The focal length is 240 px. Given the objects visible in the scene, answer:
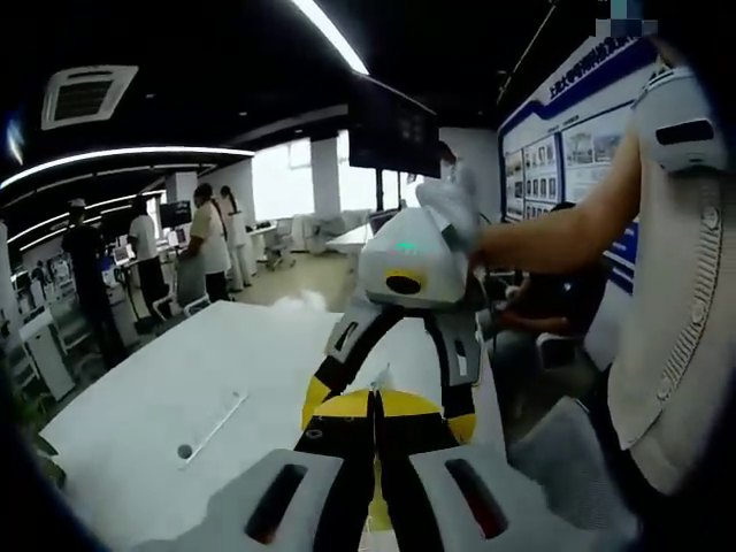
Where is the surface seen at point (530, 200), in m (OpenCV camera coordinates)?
(2.081, -0.988, 2.614)

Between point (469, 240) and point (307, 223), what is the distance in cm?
516.4

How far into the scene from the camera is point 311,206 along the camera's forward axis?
16.643 ft

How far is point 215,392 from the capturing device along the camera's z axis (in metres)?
0.478

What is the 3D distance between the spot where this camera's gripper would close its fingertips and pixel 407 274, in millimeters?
58

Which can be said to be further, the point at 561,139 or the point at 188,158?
the point at 188,158

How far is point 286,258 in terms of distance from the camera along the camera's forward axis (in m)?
4.690

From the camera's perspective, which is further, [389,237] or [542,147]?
[542,147]

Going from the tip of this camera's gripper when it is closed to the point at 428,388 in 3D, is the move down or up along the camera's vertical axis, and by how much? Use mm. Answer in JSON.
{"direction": "down", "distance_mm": 207}

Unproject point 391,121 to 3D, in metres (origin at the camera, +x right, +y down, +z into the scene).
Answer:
(0.070, -0.575, 0.777)

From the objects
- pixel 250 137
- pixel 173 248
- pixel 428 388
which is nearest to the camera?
pixel 428 388

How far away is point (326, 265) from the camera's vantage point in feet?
14.641

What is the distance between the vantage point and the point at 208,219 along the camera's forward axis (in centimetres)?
161.9

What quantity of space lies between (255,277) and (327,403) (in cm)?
439.1

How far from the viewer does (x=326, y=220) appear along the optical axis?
491.1cm

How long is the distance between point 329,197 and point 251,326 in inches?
179.12

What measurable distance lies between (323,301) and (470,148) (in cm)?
383.4

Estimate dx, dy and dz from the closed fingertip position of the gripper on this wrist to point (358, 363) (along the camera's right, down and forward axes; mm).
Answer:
(-9, 22, 66)

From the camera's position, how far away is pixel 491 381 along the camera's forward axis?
497 mm

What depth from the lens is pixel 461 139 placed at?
3.943 metres

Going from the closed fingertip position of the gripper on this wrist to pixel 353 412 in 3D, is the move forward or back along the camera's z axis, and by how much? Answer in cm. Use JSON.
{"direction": "back", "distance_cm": 3.9}

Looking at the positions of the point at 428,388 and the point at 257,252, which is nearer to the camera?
the point at 428,388

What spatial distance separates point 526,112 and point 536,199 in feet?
4.003

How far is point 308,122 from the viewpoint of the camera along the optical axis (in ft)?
12.231

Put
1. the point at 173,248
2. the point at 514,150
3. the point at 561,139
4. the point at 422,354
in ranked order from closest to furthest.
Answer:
the point at 422,354 < the point at 561,139 < the point at 173,248 < the point at 514,150

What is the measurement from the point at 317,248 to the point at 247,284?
5.950ft

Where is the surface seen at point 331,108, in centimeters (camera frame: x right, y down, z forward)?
(-71.3, -290.8, 348.4)
